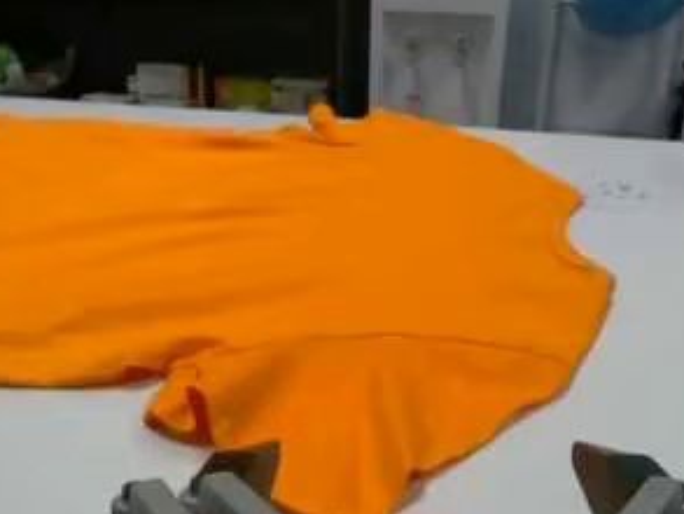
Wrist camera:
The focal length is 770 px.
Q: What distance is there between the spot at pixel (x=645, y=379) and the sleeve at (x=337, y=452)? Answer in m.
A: ~0.162 m.
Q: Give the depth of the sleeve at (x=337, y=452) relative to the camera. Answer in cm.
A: ~31.4 cm.
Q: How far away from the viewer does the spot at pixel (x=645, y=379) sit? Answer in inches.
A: ~14.4 in.
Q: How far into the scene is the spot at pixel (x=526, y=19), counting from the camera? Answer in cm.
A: ~192.4 cm.
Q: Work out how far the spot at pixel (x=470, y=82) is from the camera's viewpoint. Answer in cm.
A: ~170.4 cm.
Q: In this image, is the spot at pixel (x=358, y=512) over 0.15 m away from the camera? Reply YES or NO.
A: YES.
